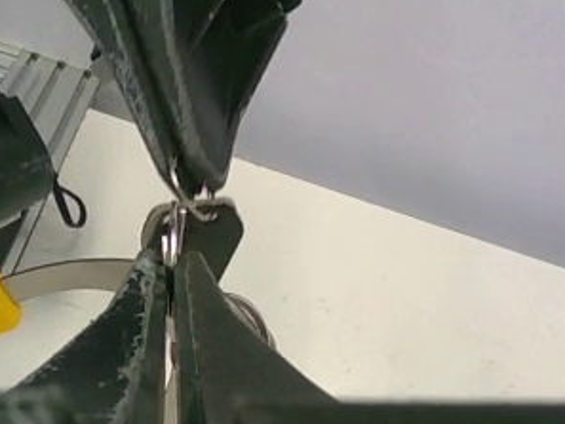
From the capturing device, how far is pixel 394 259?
0.74m

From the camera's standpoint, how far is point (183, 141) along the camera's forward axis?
177 mm

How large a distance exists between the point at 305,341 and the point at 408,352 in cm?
9.6

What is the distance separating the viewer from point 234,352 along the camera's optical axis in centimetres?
9.3

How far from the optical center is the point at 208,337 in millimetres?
98

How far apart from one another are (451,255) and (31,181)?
46.2cm

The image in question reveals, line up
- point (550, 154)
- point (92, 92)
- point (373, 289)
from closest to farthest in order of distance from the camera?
point (373, 289)
point (92, 92)
point (550, 154)

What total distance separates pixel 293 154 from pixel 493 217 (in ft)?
0.78

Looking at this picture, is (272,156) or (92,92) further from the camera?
(272,156)

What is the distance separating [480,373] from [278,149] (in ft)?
1.02

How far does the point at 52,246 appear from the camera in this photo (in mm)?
585

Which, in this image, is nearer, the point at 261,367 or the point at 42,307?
the point at 261,367

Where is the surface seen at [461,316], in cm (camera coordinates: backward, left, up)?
(-71.4, -16.1, -9.5)

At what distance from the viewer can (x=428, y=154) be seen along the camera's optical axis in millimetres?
820

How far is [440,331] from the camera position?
68.9 cm

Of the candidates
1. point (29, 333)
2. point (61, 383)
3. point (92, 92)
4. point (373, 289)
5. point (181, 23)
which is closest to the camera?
point (61, 383)

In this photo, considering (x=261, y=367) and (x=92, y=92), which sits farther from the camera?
(x=92, y=92)

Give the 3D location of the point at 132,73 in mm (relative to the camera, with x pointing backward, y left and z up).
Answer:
(-182, 38, 35)

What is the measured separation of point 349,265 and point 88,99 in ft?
1.01

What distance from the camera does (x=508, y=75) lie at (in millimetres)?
755

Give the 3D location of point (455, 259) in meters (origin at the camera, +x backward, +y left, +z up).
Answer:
(-0.774, -0.170, -0.047)

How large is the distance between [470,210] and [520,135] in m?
0.11

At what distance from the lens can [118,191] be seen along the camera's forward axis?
2.169 ft
